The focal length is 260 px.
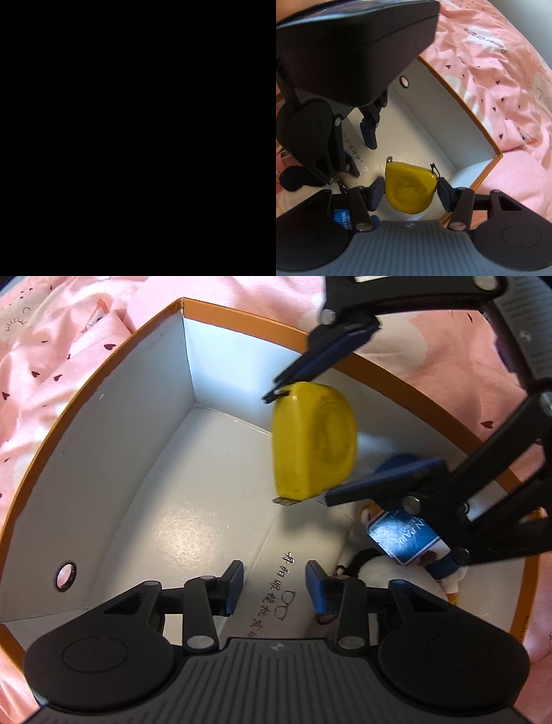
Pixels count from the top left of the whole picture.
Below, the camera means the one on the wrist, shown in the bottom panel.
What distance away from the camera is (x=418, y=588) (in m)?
0.085

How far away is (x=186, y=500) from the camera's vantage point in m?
0.193

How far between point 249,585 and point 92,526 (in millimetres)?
126

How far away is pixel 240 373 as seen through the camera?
0.576 ft

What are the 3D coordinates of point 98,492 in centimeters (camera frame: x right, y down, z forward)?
(-12.5, -1.0, 15.0)

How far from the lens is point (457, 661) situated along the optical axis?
4.2cm

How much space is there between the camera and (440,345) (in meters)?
0.168

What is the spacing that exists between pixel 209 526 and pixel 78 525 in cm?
10.0

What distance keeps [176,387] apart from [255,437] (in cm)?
8.2

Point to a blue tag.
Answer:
[403, 538]

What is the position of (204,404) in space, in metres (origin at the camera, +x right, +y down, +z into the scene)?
(-0.067, -0.095, 0.220)

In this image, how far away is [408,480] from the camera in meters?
0.102

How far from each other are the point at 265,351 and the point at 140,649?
0.573ft

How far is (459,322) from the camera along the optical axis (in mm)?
176

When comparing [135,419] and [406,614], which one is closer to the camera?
[406,614]

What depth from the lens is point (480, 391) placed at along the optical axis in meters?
0.177

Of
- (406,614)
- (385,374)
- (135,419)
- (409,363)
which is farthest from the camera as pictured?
(409,363)

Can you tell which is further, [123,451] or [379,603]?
[123,451]
